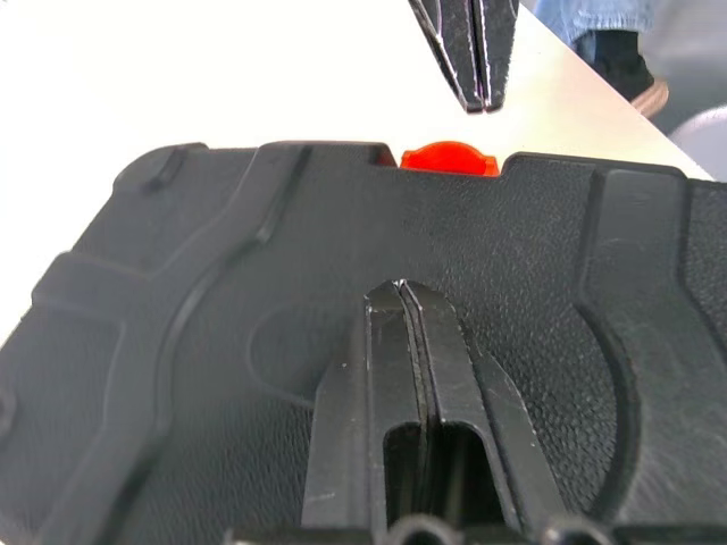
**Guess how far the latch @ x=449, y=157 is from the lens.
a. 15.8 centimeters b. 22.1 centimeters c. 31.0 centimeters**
a.

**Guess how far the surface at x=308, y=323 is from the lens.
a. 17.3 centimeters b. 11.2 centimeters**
b.

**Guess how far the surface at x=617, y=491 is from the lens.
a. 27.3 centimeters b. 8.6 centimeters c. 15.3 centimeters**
b.

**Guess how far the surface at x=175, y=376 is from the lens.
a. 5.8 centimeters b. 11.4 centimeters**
b.

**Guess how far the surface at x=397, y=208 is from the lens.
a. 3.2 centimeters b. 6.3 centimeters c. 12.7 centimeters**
c.

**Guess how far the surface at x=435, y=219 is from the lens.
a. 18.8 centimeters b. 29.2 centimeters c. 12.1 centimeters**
c.

